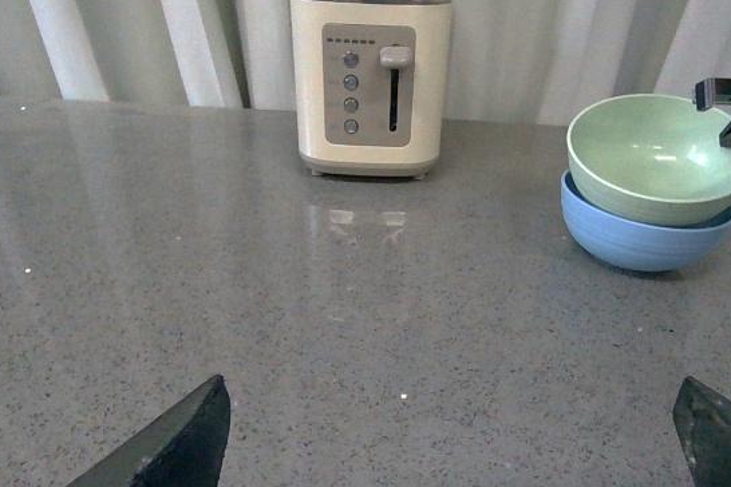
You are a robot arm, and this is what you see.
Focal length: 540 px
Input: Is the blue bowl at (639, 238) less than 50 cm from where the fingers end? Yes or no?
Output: Yes.
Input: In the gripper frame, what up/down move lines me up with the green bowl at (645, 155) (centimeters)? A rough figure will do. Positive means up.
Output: -6
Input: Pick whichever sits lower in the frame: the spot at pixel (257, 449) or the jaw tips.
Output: The spot at pixel (257, 449).
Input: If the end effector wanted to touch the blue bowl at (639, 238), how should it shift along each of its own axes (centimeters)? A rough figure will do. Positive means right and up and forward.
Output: 16, -9, 26
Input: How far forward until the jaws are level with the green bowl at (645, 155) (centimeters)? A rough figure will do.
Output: 36
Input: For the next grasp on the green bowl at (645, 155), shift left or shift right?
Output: right
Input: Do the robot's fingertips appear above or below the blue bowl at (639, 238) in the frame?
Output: Below.
